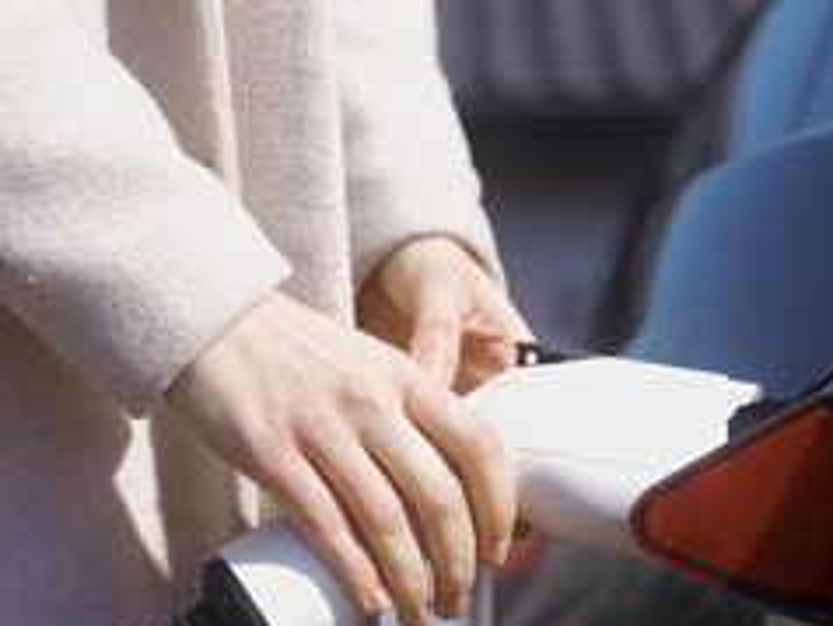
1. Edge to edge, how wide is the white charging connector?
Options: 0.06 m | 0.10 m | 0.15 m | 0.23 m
0.06 m
